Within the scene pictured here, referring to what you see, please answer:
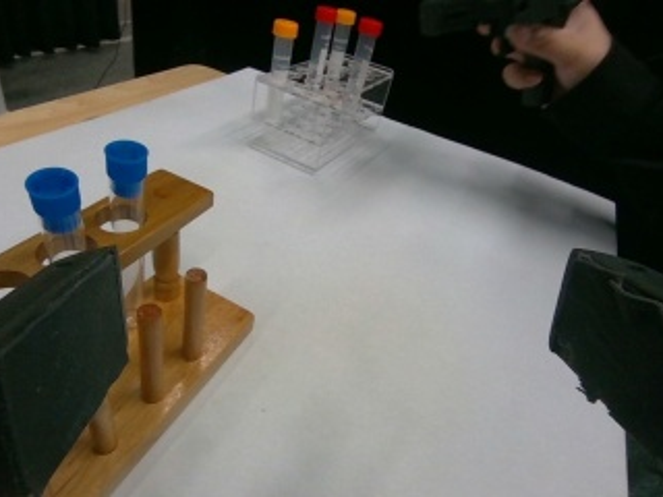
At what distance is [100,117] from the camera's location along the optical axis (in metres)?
0.482

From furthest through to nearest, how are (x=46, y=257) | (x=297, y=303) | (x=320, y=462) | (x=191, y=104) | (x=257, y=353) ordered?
(x=191, y=104)
(x=297, y=303)
(x=257, y=353)
(x=320, y=462)
(x=46, y=257)

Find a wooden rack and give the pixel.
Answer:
(166, 311)

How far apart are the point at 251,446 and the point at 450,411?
0.114 meters

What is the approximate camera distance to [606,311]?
77mm

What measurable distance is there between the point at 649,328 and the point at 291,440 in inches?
7.29

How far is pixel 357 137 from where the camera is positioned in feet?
1.726

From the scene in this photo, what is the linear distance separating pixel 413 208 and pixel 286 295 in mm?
180

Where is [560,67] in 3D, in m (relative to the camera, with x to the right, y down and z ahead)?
(0.185, -0.148, 0.380)

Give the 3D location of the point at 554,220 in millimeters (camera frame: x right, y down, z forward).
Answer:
(222, -28, 468)

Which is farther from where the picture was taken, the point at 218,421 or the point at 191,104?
the point at 191,104

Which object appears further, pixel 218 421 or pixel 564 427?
pixel 564 427

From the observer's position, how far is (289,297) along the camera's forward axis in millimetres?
300

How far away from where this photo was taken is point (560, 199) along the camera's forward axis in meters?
0.510

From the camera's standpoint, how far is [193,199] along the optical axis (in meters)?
0.216

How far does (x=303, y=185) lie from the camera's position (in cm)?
41.8

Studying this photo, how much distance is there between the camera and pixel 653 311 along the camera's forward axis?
0.070 m

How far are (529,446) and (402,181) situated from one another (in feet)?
0.922
